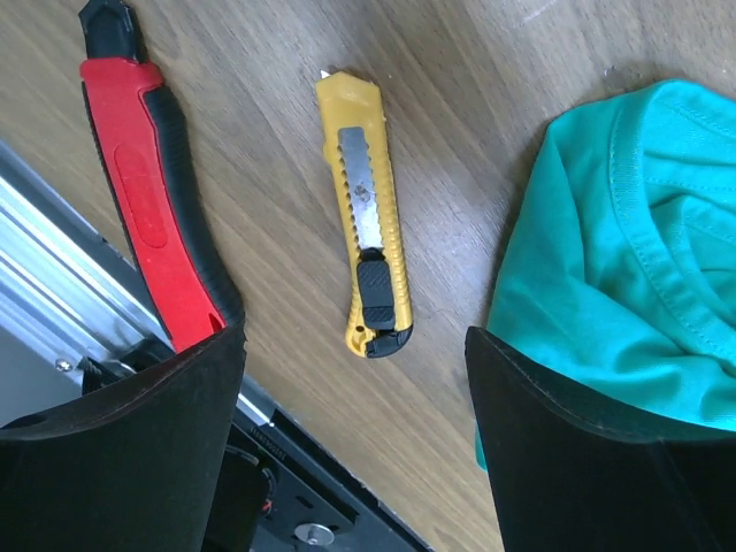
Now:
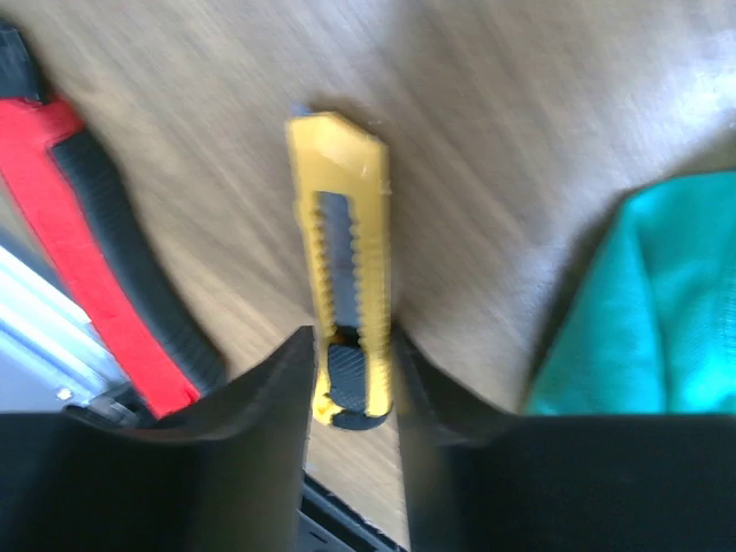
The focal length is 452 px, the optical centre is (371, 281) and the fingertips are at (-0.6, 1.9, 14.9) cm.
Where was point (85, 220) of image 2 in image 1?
[157, 154]
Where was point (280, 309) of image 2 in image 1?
[299, 242]
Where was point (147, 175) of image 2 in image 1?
[206, 125]
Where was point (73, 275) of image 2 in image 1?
[131, 208]
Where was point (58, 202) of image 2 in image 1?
[137, 140]
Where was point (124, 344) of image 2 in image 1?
[164, 276]
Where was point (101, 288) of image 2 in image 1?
[156, 218]
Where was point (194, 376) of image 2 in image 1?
[220, 305]
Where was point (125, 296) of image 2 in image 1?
[176, 225]
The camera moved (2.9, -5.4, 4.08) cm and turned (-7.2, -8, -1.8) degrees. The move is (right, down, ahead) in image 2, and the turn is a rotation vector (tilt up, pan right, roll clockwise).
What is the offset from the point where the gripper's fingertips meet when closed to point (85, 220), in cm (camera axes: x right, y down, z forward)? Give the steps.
In image 1: (157, 154)
Lens distortion: small
Without the rotation = (157, 154) rotated by (7.2, 8, 1.8) degrees = (227, 93)
Parallax in x = 227 - 85 = 142 px
Pixels from centre = 227 - 371 = -144 px
Depth = (focal length * move right - pixels from centre * move ahead) / parallax = (452 * 2.9 - (-144) * 4.08) / 142 = (1310.8 - (-587.52)) / 142 = 1898.32 / 142 = 13.4 cm
Right of the camera = (x - centre x) * depth / focal length = (85 - 371) * 13.4 / 452 = -8.5 cm
Down from the camera = (y - centre y) * depth / focal length = (220 - 281) * 13.4 / 452 = -1.8 cm
Offset = (right, down, depth) - fingertips = (-8.5, -1.8, 13.4) - (-0.6, 1.9, 14.9) = (-7.9, -3.7, -1.5) cm
Would the fingertips close on that exact spot? no
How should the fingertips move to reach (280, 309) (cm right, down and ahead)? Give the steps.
In image 1: (299, 242)
Lens distortion: small
Without the rotation = (299, 242) rotated by (7.2, 8, 1.8) degrees = (364, 183)
Parallax in y = 183 - 309 = -126 px
Pixels from centre = 183 - 281 = -98 px
Depth = (focal length * move down - pixels from centre * move ahead) / parallax = (452 * (-5.4) - (-98) * 4.08) / (-126) = (-2440.8 - (-399.84)) / (-126) = -2040.96 / (-126) = 16.2 cm
Right of the camera = (x - centre x) * depth / focal length = (280 - 371) * 16.2 / 452 = -3.3 cm
Down from the camera = (y - centre y) * depth / focal length = (309 - 281) * 16.2 / 452 = 1.0 cm
Offset = (right, down, depth) - fingertips = (-3.3, 1.0, 16.2) - (-0.6, 1.9, 14.9) = (-2.7, -0.9, 1.3) cm
Would the fingertips close on that exact spot? maybe
